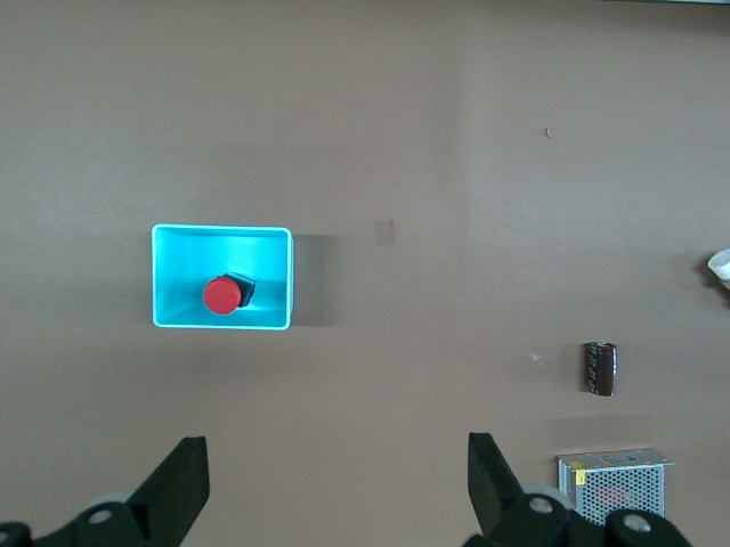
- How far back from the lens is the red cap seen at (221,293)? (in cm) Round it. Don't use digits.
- Forty-five centimetres
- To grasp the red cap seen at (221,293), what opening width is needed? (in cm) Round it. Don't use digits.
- Four centimetres
